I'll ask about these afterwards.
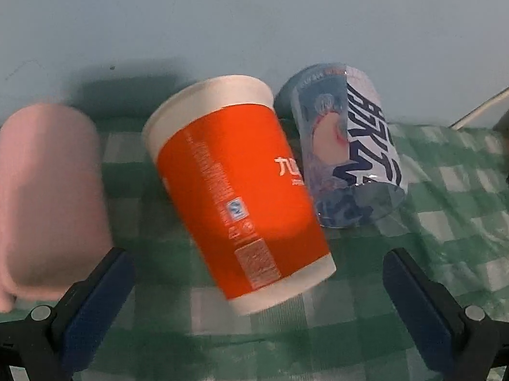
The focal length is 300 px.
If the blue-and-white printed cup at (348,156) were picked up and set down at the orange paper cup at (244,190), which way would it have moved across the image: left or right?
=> Left
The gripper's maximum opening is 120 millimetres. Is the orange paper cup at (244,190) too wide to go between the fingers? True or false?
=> False
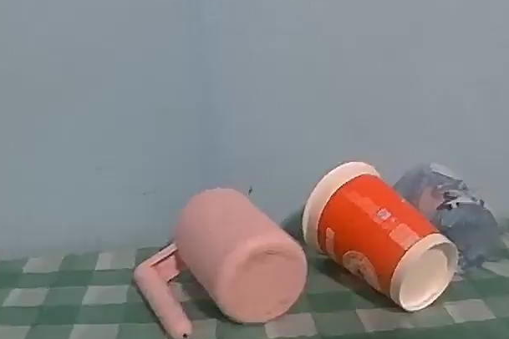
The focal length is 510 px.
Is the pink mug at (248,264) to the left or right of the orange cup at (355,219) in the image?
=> Left
